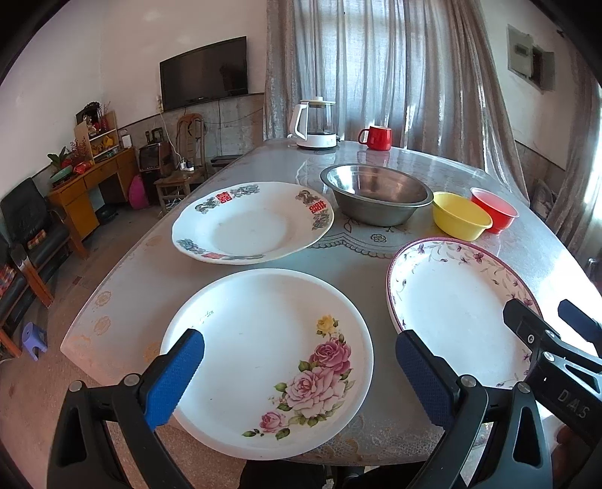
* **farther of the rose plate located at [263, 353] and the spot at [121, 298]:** The spot at [121, 298]
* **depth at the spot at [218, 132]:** 1878 mm
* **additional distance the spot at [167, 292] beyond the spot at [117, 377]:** 81 mm
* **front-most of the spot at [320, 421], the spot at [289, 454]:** The spot at [289, 454]
